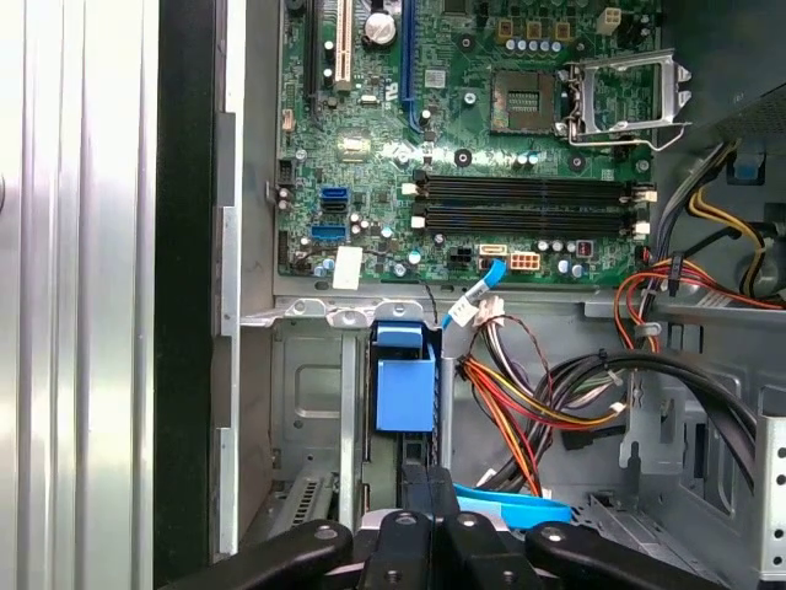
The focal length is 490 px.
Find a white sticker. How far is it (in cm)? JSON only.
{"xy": [350, 257], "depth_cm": 25.8}
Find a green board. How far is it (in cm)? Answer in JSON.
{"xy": [364, 148], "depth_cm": 31.7}
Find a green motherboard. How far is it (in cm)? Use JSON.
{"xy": [426, 159], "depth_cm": 31.7}
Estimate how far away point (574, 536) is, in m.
0.104
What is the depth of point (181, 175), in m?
0.161
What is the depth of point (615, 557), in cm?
9.6
